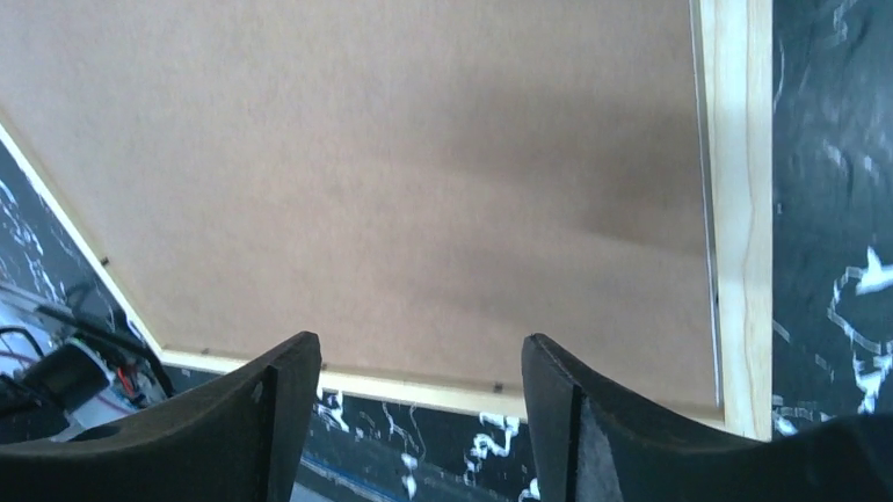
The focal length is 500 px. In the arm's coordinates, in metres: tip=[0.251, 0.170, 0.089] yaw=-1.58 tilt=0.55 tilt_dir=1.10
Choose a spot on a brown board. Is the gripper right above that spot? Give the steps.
Brown board: pixel (393, 174)
Spot straight below the gripper: (511, 231)
Error right in the picture ≈ -0.052 m
Error up in the picture ≈ 0.015 m
Picture right, in the arm's axes = (cos(yaw), sin(yaw)) = (cos(-1.58), sin(-1.58)) = (-0.009, -1.000)
Picture up, in the arm's axes = (-sin(yaw), cos(yaw)) = (1.000, -0.009)
Move = error right × picture right + error up × picture up = -0.052 × (-0.009, -1.000) + 0.015 × (1.000, -0.009) = (0.015, 0.052) m
Goal = tip + move = (0.251, 0.170) + (0.015, 0.052) = (0.266, 0.222) m
Distance to move = √(0.015² + 0.052²) = 0.054 m
Lined up (within 0.02 m)? 0.054 ≥ 0.02, so no
